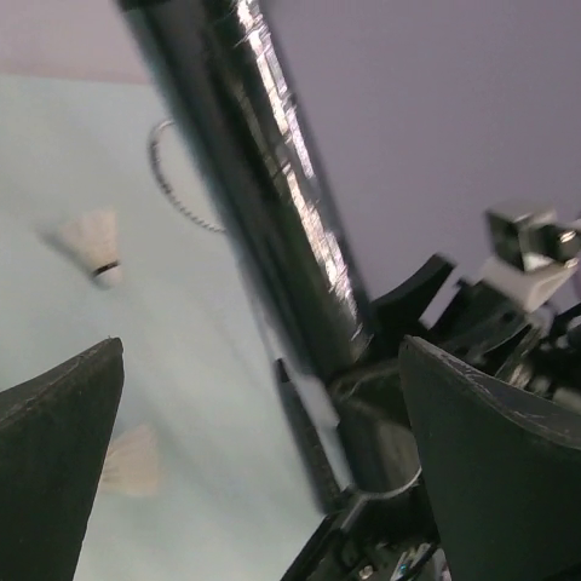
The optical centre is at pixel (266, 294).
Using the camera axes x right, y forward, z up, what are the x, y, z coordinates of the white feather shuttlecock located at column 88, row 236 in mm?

-194, 516, 63

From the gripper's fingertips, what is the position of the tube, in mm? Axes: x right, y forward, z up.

-23, 56, 123

